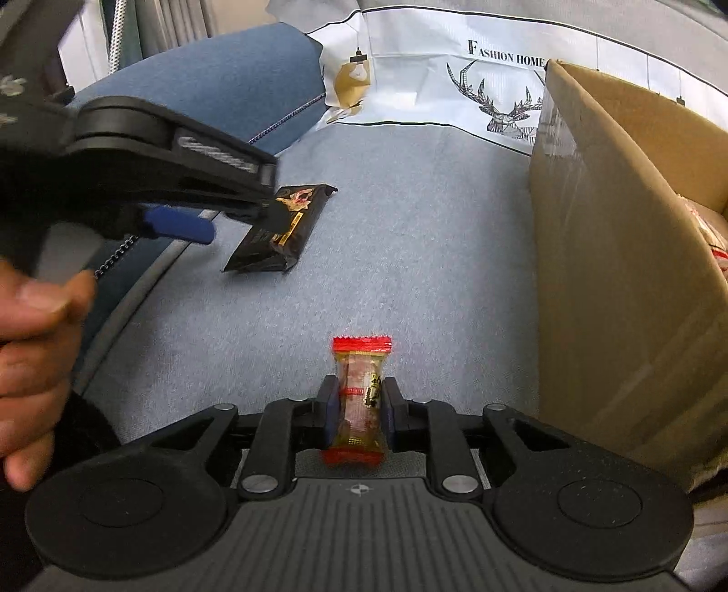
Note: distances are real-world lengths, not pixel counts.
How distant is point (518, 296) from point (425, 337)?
7.4cm

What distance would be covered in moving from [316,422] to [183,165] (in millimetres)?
88

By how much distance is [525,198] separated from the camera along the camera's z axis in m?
0.282

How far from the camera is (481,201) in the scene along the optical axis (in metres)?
0.277

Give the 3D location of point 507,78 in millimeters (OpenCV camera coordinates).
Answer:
(229, -353, 407)

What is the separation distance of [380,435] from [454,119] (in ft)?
1.432

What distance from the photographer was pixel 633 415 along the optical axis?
69 millimetres

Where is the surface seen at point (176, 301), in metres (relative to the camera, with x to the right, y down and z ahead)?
(-0.138, -0.003, 0.230)

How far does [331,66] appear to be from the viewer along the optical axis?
41.7 centimetres

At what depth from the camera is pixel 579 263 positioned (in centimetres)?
13.6

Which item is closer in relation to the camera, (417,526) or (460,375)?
(417,526)

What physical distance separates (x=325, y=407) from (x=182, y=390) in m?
0.125

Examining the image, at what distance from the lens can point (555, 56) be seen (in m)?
0.355

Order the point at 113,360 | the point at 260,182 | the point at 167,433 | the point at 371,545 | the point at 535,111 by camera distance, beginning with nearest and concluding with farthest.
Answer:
the point at 371,545
the point at 167,433
the point at 260,182
the point at 113,360
the point at 535,111

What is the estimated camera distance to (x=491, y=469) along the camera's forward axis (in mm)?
74

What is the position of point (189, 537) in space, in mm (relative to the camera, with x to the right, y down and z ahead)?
(-27, 36, 39)

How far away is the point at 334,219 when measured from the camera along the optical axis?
273mm

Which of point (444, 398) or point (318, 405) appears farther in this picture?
point (444, 398)

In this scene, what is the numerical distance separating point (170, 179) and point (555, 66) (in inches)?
11.58

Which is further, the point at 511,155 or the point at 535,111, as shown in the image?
the point at 535,111

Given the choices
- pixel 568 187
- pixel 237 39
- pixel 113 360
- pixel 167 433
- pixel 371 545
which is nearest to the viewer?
pixel 371 545

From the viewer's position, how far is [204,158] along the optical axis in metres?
0.097

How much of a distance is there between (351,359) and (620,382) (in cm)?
10.2
